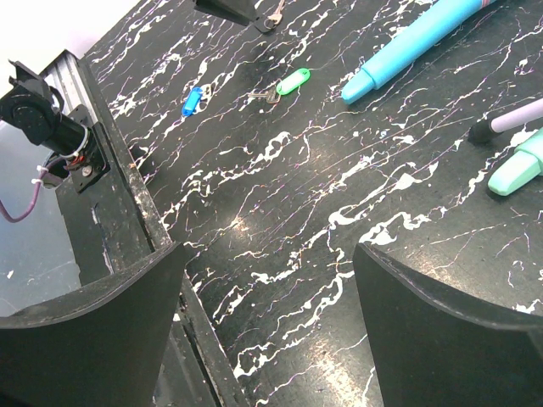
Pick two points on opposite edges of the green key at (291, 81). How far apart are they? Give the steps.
True size ≈ 4.9 cm
Opposite edges: (277, 92), (309, 70)
Size in the image = √((309 - 277)² + (92 - 70)²) = 39 px
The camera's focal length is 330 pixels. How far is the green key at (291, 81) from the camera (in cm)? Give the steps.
Depth = focal length × true size / size in the image = 330 × 4.9 / 39 = 41.5 cm
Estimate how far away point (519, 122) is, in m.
0.27
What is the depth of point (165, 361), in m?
0.37
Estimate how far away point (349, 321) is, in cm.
30.6
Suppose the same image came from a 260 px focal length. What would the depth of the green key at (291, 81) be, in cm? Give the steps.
Depth = focal length × true size / size in the image = 260 × 4.9 / 39 = 32.7 cm
